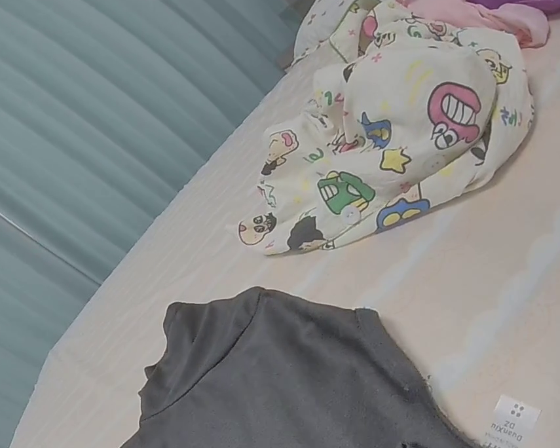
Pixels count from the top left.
the surface at <16, 168> or the surface at <169, 344> nearer to camera
=> surface at <169, 344>
I want to know how far the surface at <126, 422> is from the camera. Give it in meters. Digits only.
=> 0.31
As seen in the photo, which lies farther from the camera: the surface at <213, 149> or the surface at <458, 335>?
=> surface at <213, 149>
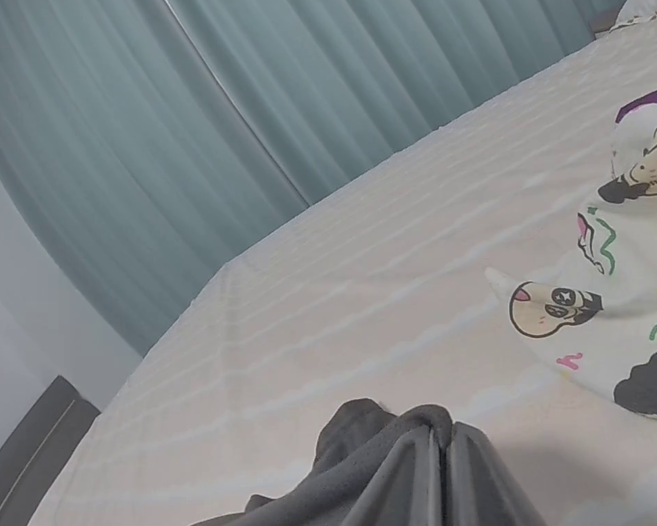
the surface at <295, 176> or the surface at <125, 418> nearer to camera
=> surface at <125, 418>
I want to know how far the surface at <511, 260> is from the camera. Give it in meters. Digits only.
=> 0.24
As seen in the photo, which lies farther from the camera: the surface at <243, 241> or the surface at <285, 52>?
=> surface at <243, 241>
